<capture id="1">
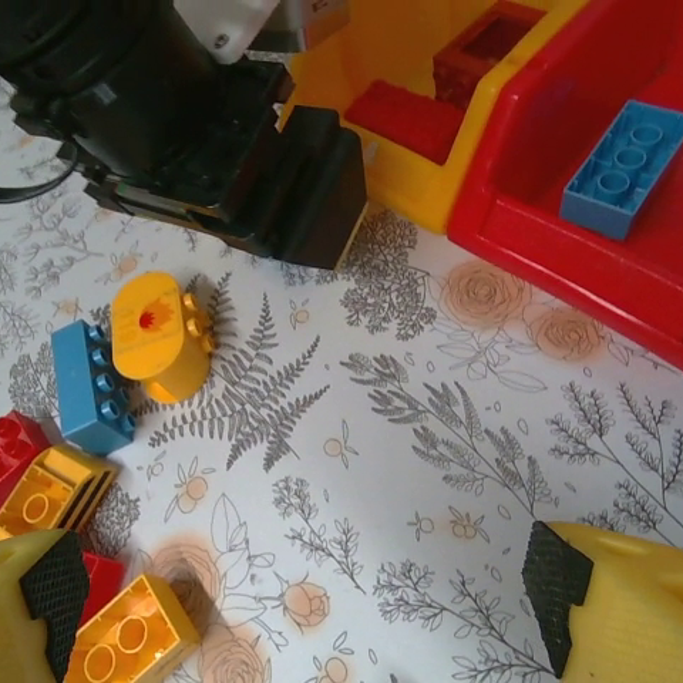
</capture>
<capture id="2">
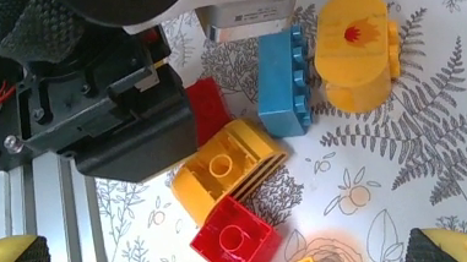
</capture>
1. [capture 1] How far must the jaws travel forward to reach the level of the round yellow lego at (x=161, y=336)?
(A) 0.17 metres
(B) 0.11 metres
(A) 0.17 metres
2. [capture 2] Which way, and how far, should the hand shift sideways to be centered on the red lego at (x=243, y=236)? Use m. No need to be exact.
0.01 metres right
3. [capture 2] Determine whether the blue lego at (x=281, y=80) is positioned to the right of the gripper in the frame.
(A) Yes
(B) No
(A) Yes
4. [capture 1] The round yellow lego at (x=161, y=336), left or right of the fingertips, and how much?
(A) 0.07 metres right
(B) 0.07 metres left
(B) 0.07 metres left
